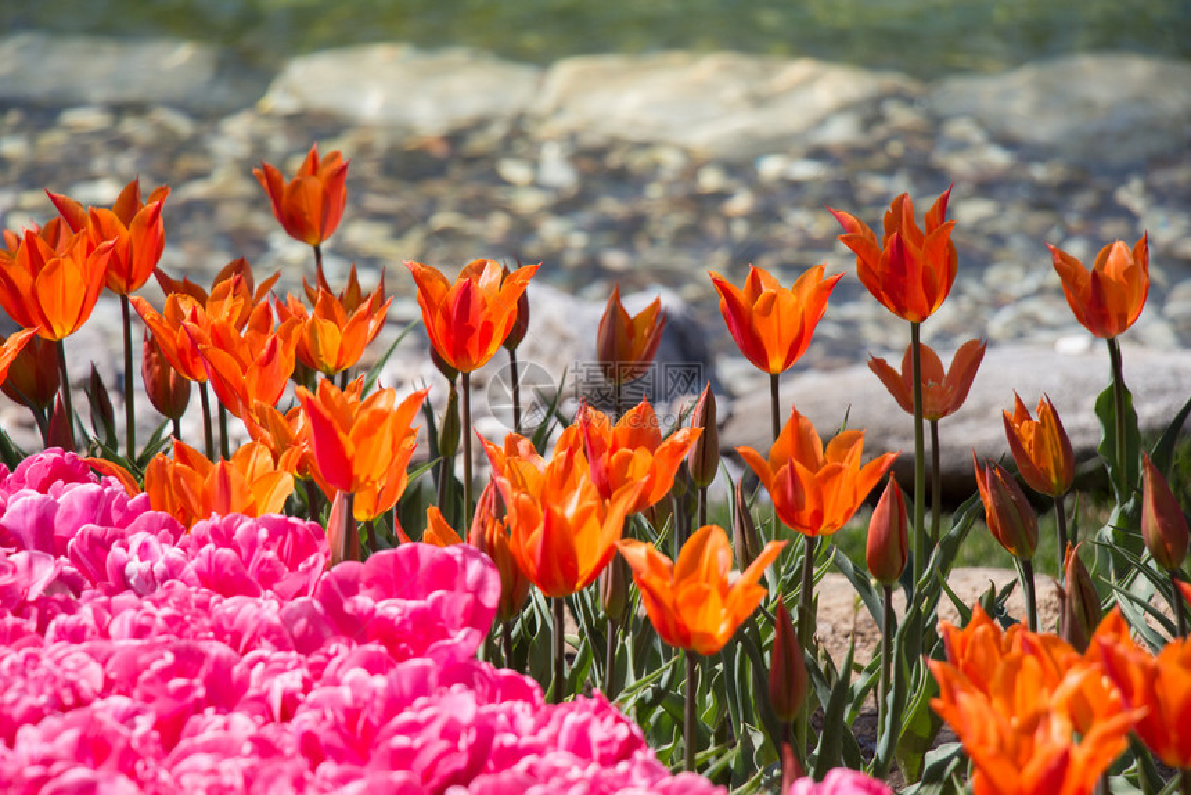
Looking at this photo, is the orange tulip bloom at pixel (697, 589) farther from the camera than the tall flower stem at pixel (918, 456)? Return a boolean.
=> false
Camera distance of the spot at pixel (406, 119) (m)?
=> 3.741 m
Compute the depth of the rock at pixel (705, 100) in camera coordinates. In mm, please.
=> 3774 mm
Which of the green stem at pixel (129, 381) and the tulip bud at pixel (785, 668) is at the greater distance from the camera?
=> the green stem
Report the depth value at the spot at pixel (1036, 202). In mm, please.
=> 3146 mm
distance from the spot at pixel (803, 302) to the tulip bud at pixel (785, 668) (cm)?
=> 23.2 cm
